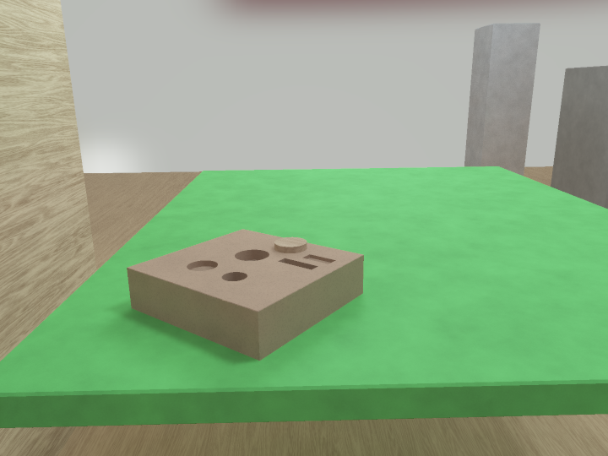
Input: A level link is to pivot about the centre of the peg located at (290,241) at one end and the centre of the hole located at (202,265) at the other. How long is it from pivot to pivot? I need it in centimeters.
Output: 10 centimetres
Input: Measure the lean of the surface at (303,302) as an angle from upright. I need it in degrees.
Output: 0°
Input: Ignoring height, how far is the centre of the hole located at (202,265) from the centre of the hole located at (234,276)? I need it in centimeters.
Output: 5 centimetres
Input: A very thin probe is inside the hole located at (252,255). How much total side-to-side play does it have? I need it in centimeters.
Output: 4 centimetres
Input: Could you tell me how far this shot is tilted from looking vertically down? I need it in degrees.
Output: 74°
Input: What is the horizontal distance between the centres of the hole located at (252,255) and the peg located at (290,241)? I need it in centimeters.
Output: 4 centimetres
